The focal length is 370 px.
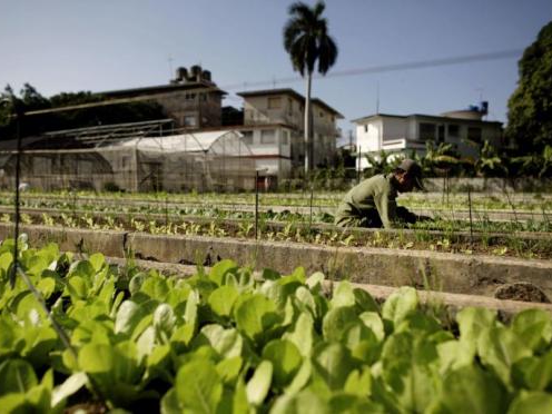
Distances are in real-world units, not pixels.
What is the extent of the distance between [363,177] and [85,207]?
52.1 feet

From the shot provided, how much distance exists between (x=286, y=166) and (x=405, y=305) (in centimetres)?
3180

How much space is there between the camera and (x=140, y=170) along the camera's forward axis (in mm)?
19369

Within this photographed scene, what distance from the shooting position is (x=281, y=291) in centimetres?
139

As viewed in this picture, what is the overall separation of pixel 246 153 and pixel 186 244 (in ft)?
75.1

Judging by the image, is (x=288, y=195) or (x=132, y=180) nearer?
(x=288, y=195)

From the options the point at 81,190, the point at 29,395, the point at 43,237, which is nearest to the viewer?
the point at 29,395

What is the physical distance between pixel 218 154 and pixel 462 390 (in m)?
22.4

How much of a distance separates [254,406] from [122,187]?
70.9 feet

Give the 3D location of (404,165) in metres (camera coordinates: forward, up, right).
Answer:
(4.65, 0.52, 1.59)

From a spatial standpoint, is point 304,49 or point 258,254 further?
point 304,49

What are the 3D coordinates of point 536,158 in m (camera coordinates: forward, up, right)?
(18.86, 2.41, 12.92)

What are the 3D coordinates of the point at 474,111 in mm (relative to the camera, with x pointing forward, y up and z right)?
(39428, 9950, 20708)

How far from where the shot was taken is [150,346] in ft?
3.37

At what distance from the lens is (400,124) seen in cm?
3372

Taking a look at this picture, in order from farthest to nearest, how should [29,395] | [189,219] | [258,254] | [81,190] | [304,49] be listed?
[304,49]
[81,190]
[189,219]
[258,254]
[29,395]

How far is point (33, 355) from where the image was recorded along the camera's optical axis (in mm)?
1095

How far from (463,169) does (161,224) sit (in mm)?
20230

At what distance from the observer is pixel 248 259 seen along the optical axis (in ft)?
9.99

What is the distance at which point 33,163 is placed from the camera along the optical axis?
71.8ft

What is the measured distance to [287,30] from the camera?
29.5m

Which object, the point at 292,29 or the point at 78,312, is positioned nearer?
the point at 78,312

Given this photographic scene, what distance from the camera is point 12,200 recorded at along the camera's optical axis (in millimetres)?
9623
